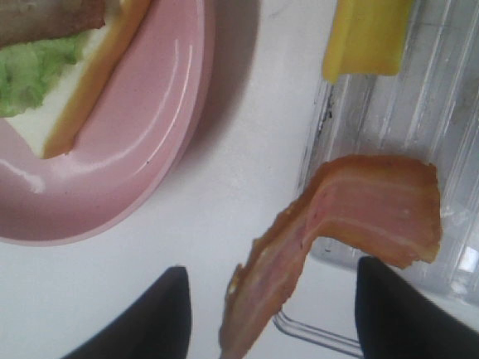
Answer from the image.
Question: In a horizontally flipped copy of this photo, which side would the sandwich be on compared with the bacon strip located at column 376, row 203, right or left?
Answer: right

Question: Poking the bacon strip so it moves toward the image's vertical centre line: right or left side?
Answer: right

